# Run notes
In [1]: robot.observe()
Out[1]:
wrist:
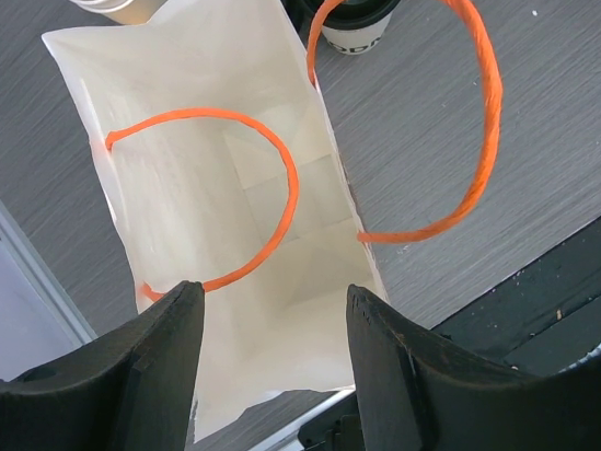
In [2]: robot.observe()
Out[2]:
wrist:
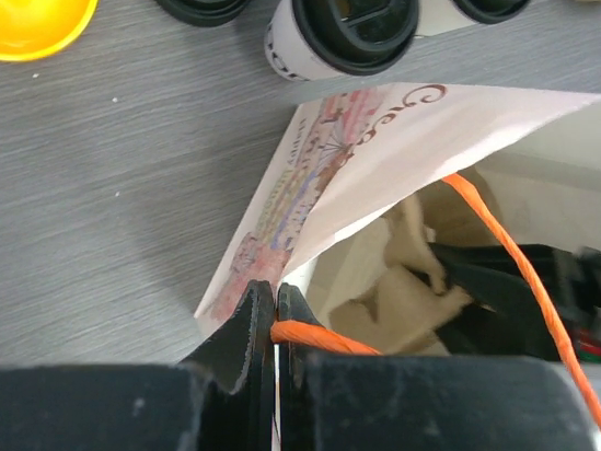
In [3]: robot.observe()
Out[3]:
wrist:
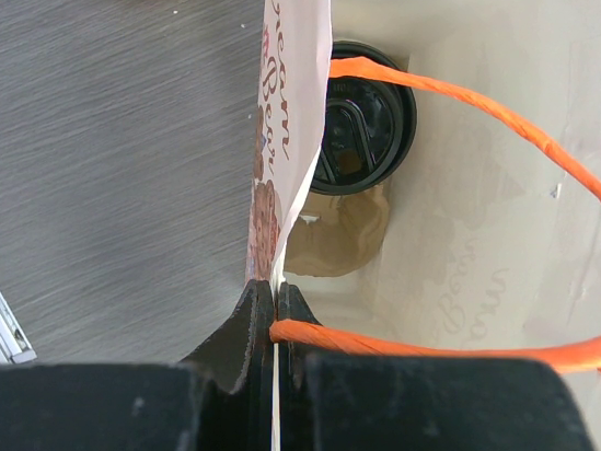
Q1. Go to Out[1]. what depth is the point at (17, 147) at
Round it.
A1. about 51 centimetres

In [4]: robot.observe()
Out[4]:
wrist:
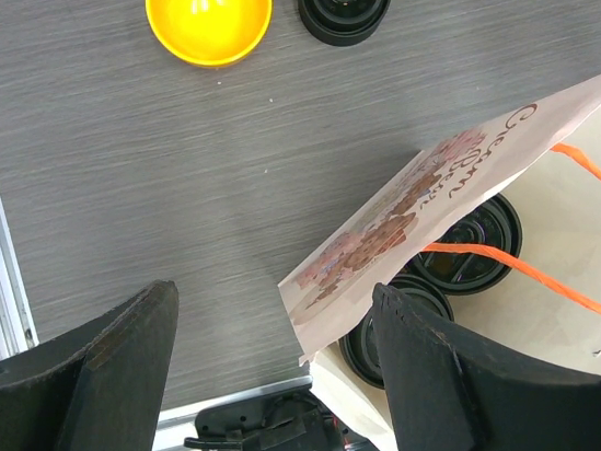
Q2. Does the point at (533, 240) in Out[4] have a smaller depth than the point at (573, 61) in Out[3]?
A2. no

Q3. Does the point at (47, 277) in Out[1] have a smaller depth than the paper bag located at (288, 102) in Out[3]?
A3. no

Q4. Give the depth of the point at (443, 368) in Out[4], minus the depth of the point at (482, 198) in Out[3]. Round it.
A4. -18 centimetres

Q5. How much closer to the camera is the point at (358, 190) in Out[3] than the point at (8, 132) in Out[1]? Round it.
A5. 17 centimetres

